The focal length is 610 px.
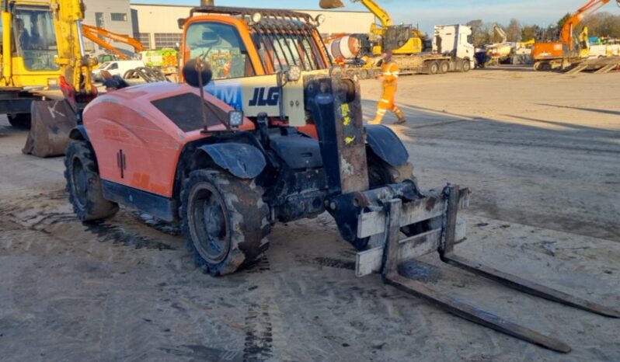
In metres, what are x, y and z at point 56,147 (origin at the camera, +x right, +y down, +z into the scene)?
(-4.92, -0.66, 11.89)

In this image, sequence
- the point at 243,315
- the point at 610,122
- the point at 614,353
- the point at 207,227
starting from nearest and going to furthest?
the point at 614,353 → the point at 243,315 → the point at 207,227 → the point at 610,122

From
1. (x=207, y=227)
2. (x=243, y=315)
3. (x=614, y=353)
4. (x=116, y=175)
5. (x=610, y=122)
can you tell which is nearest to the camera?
(x=614, y=353)

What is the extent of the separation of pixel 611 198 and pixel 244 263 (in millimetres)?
4729

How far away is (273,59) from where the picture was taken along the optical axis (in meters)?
5.92

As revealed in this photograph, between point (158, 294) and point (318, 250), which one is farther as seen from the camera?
point (318, 250)

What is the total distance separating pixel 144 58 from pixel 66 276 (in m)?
38.4

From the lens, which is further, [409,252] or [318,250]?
[318,250]

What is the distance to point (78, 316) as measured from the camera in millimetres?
4434

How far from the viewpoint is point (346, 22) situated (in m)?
73.4

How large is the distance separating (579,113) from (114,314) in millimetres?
14489

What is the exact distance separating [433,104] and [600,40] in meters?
36.2

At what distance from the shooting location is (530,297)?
4500mm

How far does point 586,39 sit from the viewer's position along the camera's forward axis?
37531mm

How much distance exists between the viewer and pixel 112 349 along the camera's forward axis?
3926mm

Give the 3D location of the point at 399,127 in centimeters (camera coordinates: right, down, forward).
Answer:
(214, -129, 1462)

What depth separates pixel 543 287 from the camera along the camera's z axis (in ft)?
14.8

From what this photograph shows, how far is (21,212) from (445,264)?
5307 mm

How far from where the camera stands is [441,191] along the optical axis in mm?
4984

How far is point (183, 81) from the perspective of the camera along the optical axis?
6.47 metres

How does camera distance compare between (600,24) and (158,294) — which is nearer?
(158,294)

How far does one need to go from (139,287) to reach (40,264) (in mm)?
1252

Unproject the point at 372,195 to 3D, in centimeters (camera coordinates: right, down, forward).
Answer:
(48, 11, 468)
